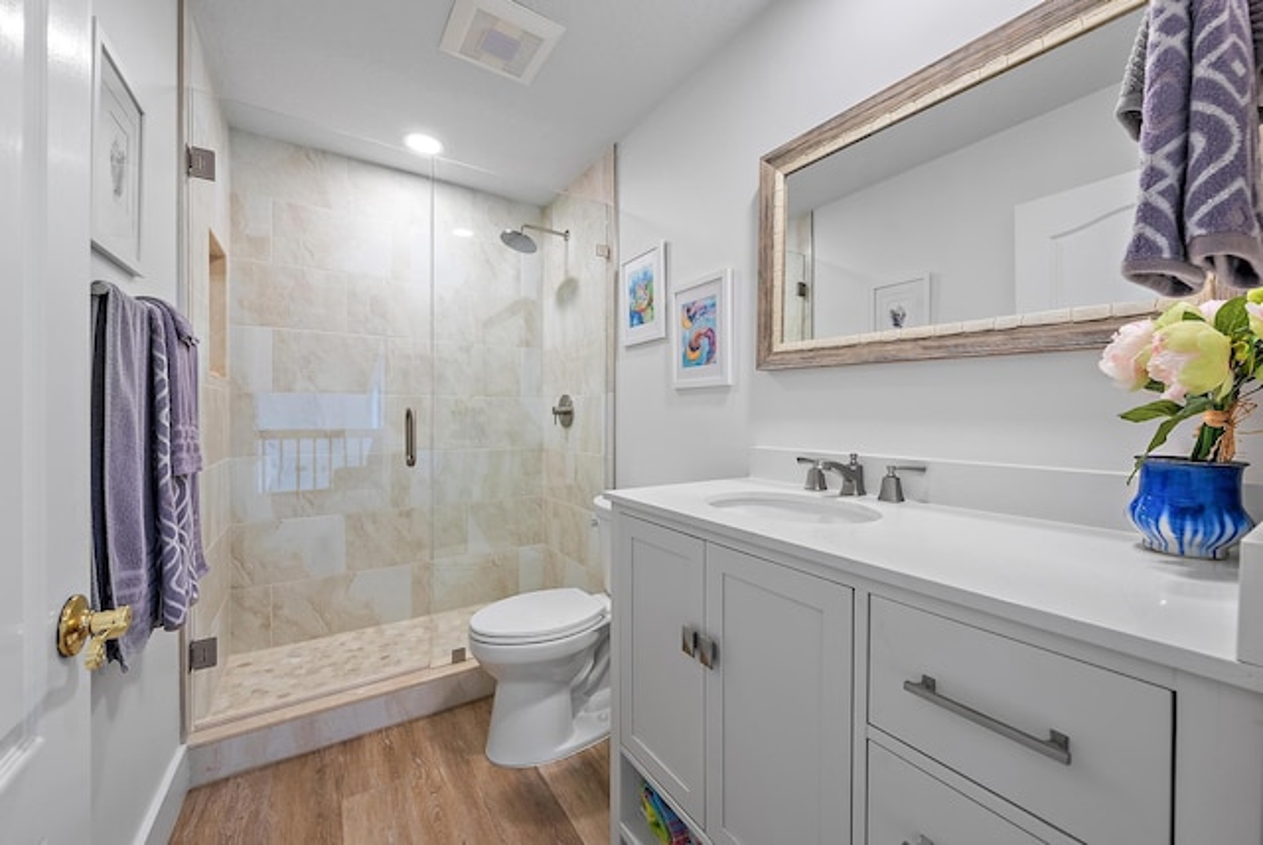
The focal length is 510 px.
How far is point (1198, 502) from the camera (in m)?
0.707
